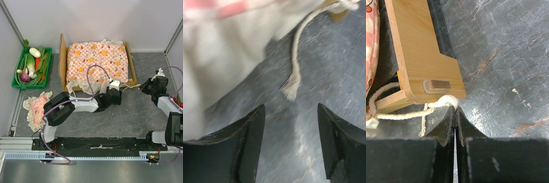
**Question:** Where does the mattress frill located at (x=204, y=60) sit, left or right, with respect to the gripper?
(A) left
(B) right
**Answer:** (A) left

